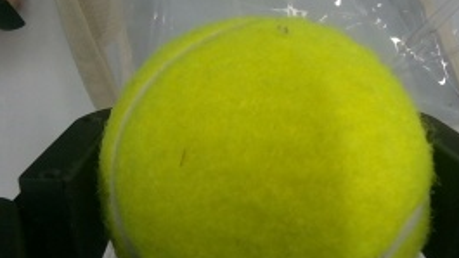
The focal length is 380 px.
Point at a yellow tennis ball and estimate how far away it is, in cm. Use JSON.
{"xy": [265, 174], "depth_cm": 6.7}
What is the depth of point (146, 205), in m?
0.07
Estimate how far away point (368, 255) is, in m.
0.07
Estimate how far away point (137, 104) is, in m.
0.08
